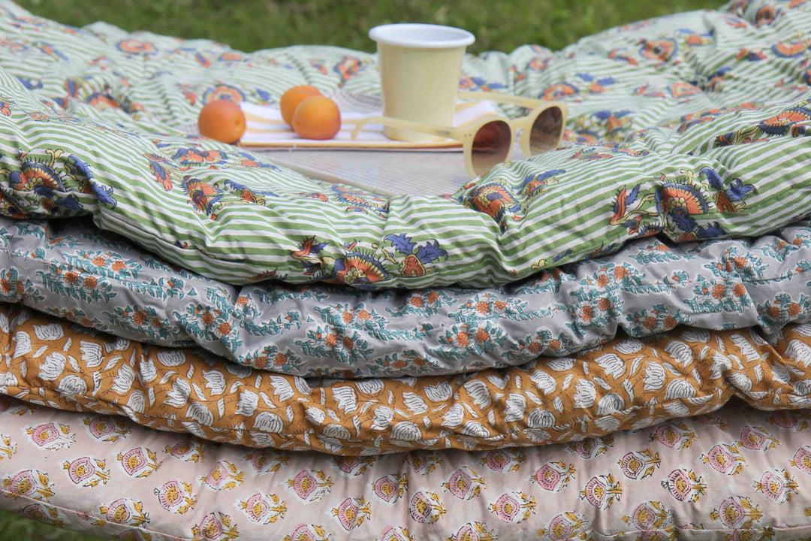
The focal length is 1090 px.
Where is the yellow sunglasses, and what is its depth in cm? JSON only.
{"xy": [493, 131], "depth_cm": 91.2}
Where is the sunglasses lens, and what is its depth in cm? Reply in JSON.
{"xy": [489, 146], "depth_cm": 91.5}
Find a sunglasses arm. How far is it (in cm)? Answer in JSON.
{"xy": [406, 126], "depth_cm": 92.3}
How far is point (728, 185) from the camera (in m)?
0.732
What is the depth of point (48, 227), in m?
0.733
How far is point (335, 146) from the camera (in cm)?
95.8
